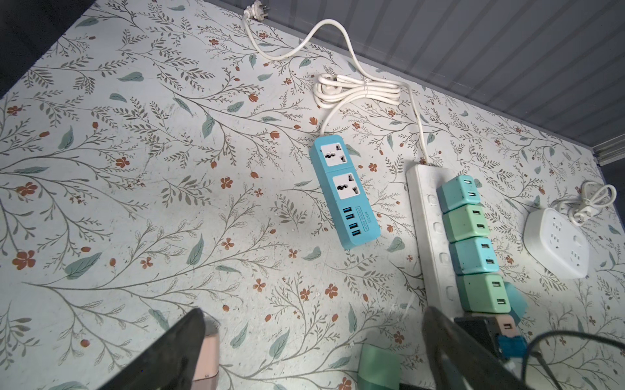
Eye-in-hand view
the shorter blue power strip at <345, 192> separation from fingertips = 228 millimetres
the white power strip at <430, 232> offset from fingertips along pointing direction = 201 millimetres
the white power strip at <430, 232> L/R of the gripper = right
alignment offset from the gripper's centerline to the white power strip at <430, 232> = 175 millimetres right, 103 millimetres down
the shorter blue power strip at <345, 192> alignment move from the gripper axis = 49 millimetres right, 49 millimetres down
